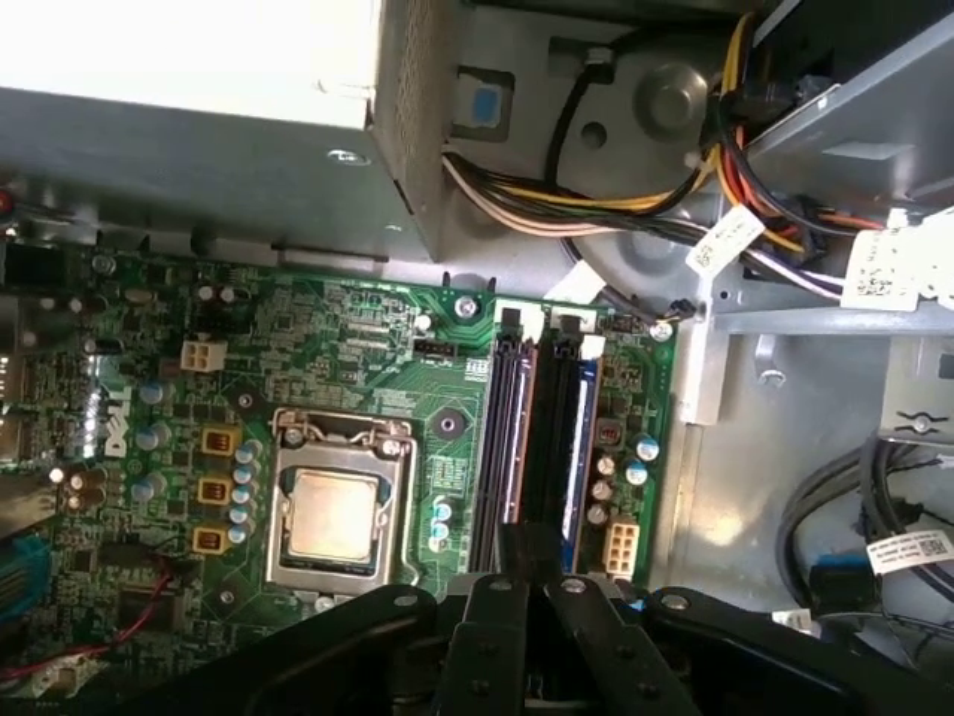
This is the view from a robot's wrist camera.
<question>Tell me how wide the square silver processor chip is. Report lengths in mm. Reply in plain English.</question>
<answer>About 31 millimeters across.</answer>
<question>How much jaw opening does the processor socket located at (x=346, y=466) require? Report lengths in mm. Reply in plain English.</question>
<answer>About 47 millimeters, judging by the image.</answer>
